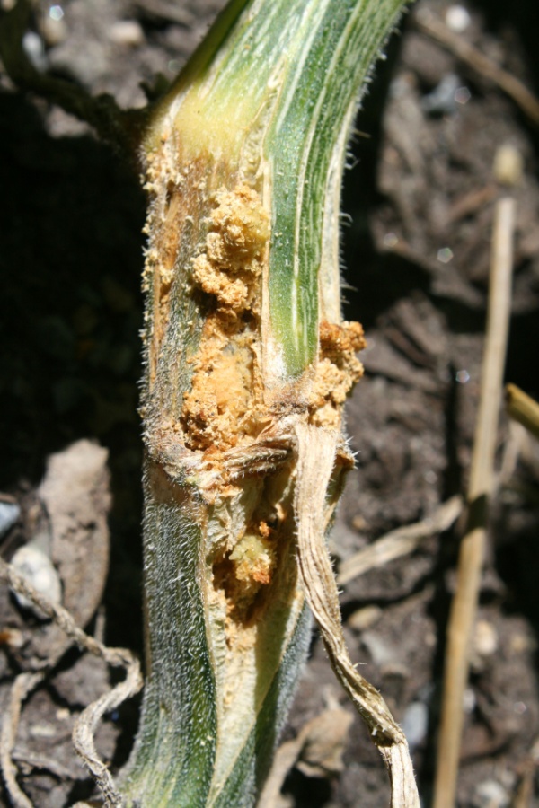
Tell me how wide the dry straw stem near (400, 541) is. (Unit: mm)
5 millimeters

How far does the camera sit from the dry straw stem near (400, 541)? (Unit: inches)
7.6 inches

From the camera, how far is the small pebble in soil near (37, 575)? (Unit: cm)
16.3 centimeters

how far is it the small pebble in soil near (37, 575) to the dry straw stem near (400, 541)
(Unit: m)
0.065 meters

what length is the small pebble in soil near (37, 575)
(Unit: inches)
0.4 inches

